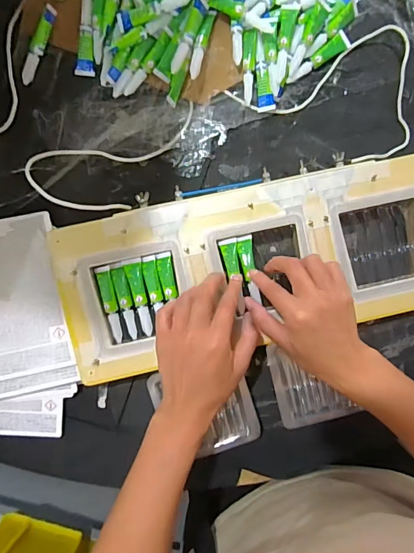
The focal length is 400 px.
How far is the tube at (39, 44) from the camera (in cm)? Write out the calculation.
Edges: (51, 5), (24, 85)
Actual size ≈ 9.0 cm
Size in the image = sqrt((51 - 24)^2 + (85 - 5)^2) = 84 px
Distance = focal length * actual size / size in the image = 400 * 9.0 / 84 = 42.9 cm
